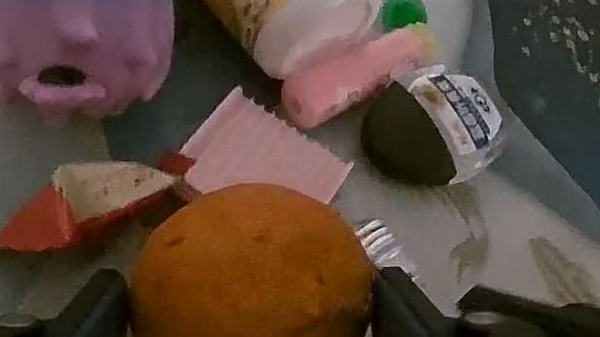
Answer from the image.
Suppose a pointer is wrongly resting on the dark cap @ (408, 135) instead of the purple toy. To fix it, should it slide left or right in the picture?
left

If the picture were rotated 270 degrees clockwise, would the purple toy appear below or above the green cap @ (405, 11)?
below

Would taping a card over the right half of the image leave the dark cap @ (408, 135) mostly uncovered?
no

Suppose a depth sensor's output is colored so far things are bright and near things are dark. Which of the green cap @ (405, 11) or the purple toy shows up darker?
the purple toy

